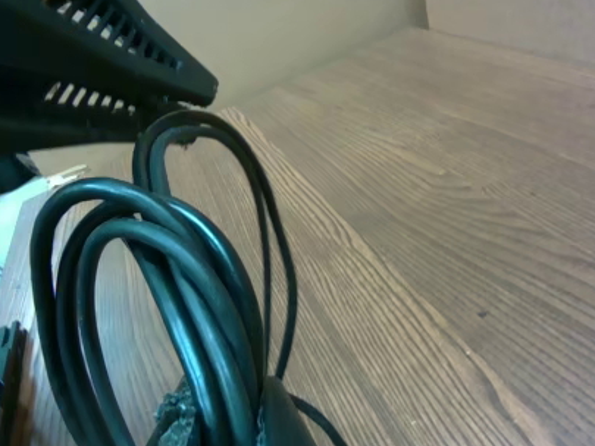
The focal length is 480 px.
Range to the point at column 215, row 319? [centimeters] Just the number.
8.6
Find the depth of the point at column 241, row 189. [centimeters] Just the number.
61.6
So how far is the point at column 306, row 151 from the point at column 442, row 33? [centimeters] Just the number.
40.3
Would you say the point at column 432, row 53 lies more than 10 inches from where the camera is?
yes
